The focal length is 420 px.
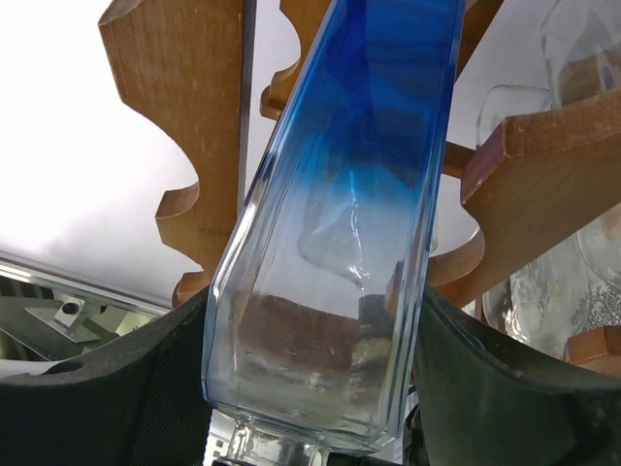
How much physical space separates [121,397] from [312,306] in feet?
0.194

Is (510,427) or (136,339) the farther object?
(136,339)

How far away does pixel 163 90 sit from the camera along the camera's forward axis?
0.397ft

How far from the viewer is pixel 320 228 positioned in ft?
0.416

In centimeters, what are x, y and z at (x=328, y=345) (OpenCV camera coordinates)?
(0.5, 3.0, 11.3)

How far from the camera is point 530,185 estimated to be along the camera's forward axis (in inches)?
4.57

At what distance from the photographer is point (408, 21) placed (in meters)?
0.173

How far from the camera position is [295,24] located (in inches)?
12.63

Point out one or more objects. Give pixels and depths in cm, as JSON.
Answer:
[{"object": "wine rack", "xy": [187, 97], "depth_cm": 12.2}, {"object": "wine bottle", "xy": [352, 194], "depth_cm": 13.2}]

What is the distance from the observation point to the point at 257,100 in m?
0.506

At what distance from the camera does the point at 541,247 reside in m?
0.139

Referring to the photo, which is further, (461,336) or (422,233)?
(422,233)

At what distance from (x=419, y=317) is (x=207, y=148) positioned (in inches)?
3.37

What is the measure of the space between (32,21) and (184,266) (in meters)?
0.401

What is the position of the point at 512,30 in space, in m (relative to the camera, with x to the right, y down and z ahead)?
(0.194, -0.194, 0.396)

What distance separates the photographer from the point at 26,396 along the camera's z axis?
46 mm

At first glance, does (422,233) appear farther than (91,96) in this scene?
No

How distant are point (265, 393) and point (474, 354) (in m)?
0.055
